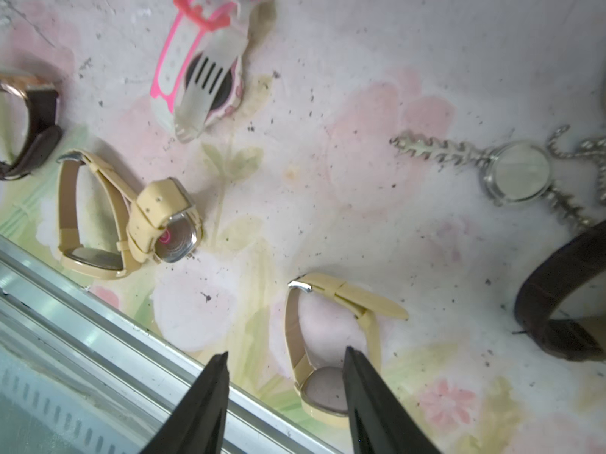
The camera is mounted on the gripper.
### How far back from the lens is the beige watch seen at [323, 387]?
about 14 cm

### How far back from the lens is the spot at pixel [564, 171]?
about 12 cm

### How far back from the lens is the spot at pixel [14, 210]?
about 17 cm

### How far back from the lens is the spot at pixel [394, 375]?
about 15 cm

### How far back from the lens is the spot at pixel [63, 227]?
about 14 cm

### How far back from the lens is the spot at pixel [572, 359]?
about 12 cm

